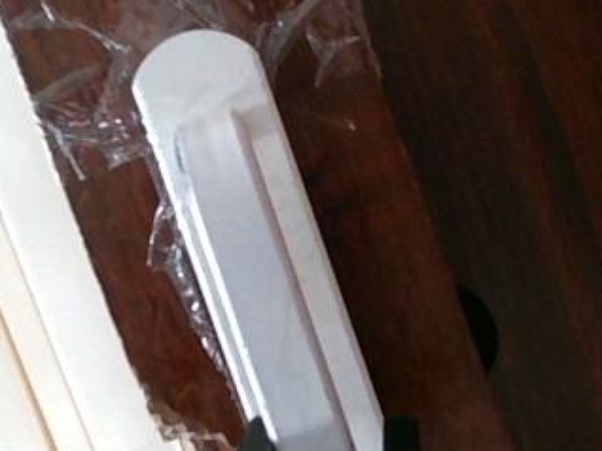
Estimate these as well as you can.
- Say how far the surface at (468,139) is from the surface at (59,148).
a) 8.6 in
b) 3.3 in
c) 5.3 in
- c
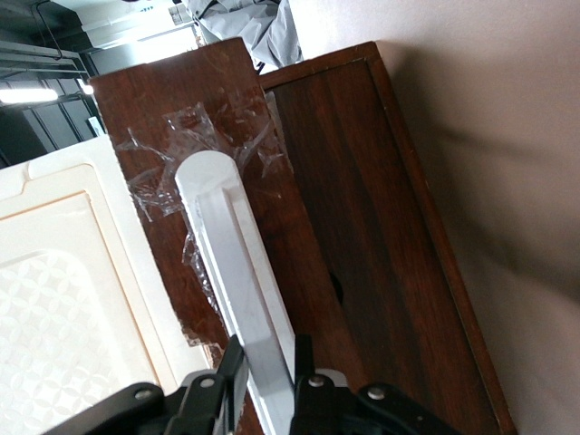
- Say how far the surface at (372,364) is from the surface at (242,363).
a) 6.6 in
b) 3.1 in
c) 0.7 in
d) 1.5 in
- a
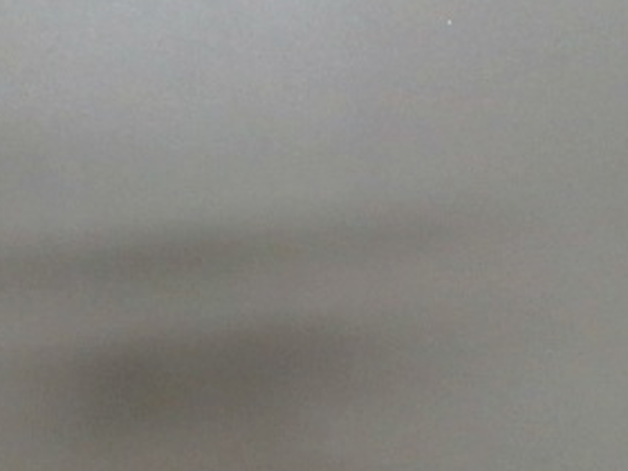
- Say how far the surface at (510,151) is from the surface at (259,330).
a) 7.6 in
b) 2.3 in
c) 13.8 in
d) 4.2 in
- a
